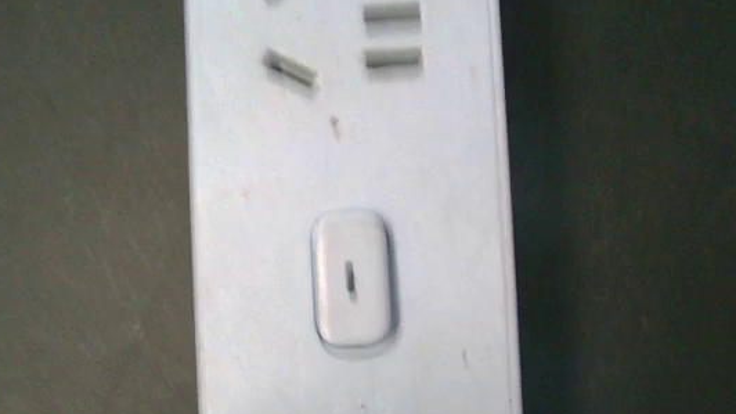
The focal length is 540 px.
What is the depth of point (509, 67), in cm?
10.2
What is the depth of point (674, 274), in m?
0.099
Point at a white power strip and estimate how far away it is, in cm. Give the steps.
Pixel: (360, 405)
Endpoints: (193, 259), (511, 247)
Size in the image = √((511 − 193)² + (259 − 247)²) = 318 px
True size ≈ 4.4 cm
Distance from the camera = focal length × true size / size in the image = 540 × 4.4 / 318 = 7.5 cm
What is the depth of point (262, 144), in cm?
7.6
